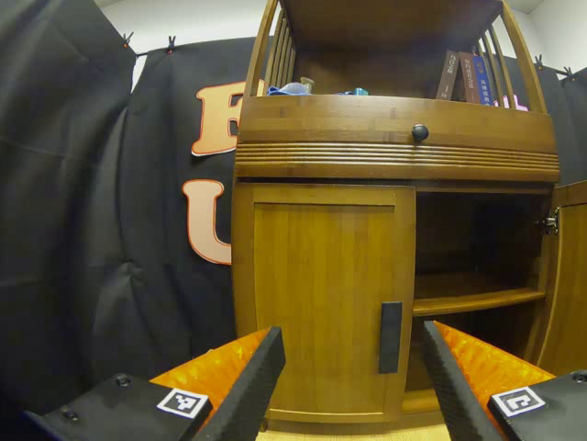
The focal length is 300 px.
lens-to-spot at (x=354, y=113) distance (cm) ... 43.1
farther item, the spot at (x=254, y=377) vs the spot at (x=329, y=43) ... spot at (x=329, y=43)
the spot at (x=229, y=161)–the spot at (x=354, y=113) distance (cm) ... 65.9
